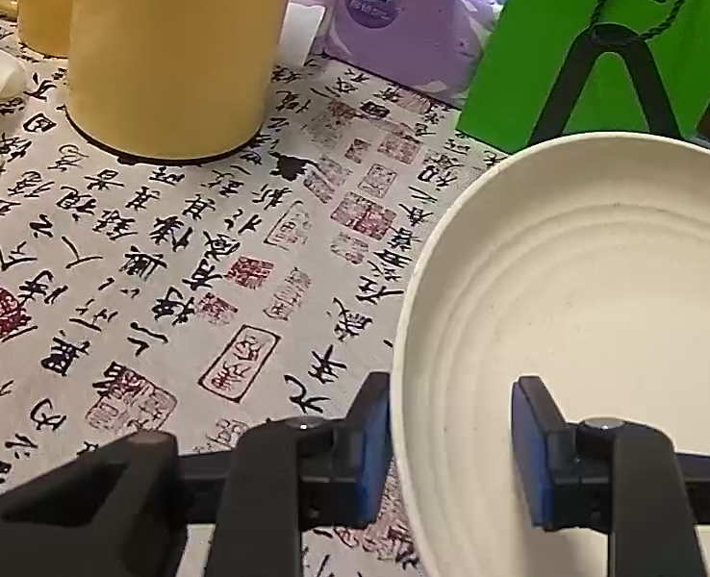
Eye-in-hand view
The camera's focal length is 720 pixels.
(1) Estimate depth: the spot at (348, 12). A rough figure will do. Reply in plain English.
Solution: That's 0.57 m.
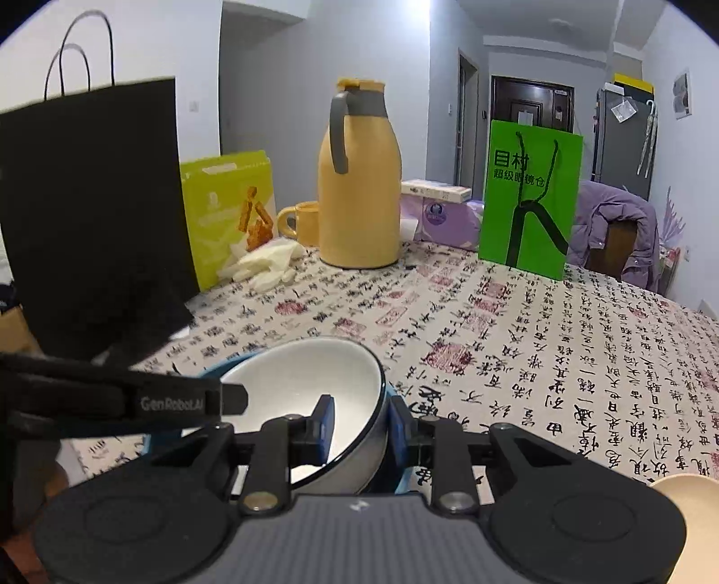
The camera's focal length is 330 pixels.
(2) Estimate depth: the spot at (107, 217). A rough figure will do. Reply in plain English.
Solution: That's 0.30 m.
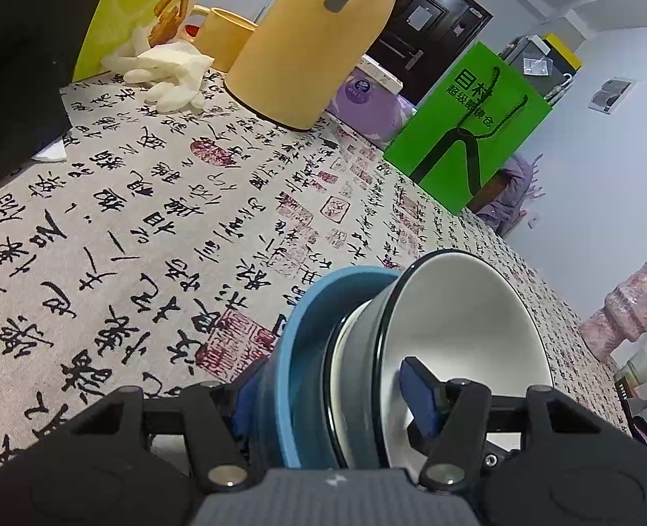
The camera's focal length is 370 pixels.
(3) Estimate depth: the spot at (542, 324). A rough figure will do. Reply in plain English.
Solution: That's 0.57 m.
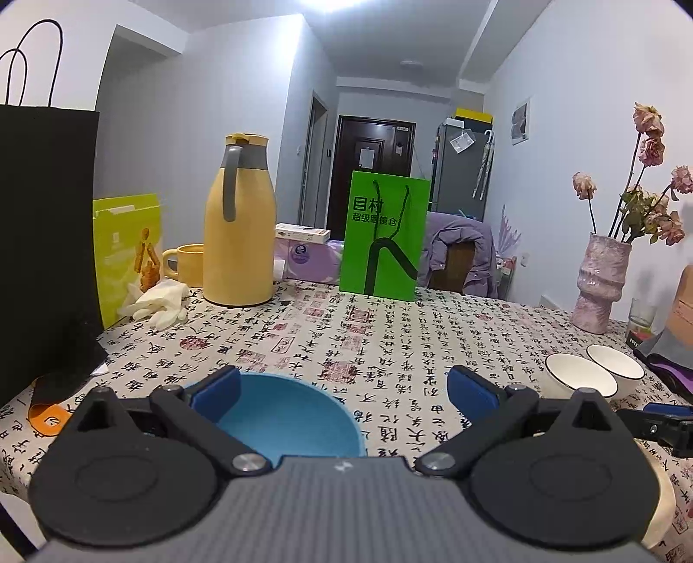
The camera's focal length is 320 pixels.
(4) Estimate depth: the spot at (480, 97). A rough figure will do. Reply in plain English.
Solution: That's 3.23 m.
